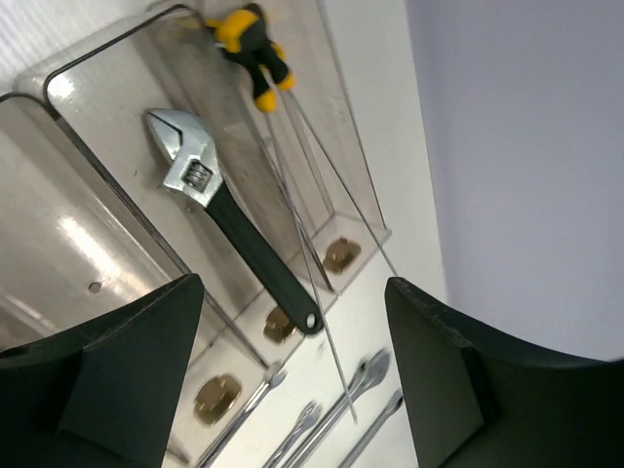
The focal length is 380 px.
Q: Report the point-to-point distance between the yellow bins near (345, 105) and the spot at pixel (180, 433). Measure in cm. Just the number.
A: No yellow bins in this image
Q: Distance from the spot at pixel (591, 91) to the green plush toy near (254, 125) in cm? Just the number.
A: Not in view
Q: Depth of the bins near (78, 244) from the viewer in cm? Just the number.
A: 21.8
